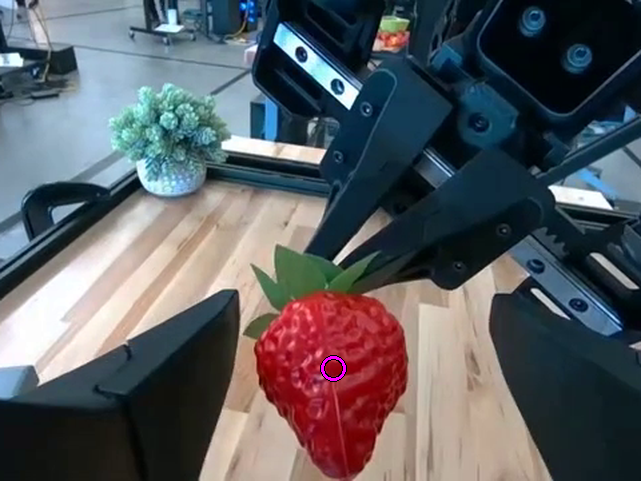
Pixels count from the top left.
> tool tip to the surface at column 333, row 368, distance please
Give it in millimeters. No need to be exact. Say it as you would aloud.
thirty-two millimetres
